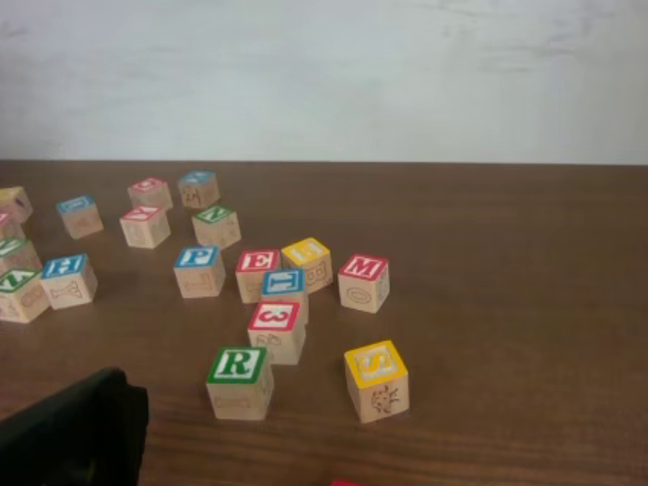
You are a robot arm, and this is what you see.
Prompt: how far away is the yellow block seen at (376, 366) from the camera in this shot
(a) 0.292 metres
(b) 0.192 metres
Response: (a) 0.292 metres

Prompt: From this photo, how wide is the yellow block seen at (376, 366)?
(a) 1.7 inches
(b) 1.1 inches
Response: (b) 1.1 inches

